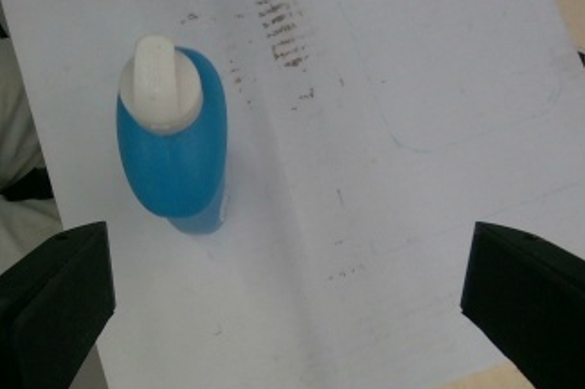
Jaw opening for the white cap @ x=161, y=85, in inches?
1.3in
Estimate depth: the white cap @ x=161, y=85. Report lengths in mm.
149mm
